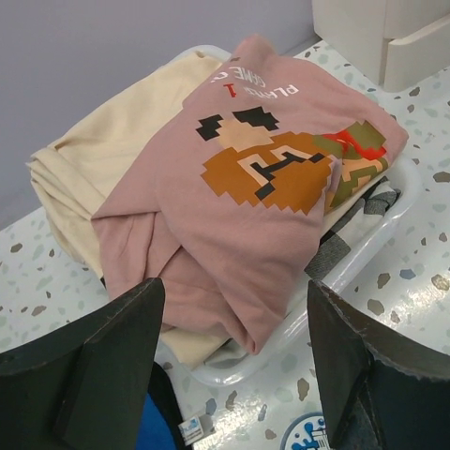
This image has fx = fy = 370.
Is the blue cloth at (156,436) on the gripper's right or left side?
left
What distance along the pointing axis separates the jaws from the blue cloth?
0.005 metres
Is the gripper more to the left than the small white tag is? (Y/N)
N
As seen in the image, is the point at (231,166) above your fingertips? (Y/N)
Y
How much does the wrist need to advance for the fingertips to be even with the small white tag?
0.010 metres
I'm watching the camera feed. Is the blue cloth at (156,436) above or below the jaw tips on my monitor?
below
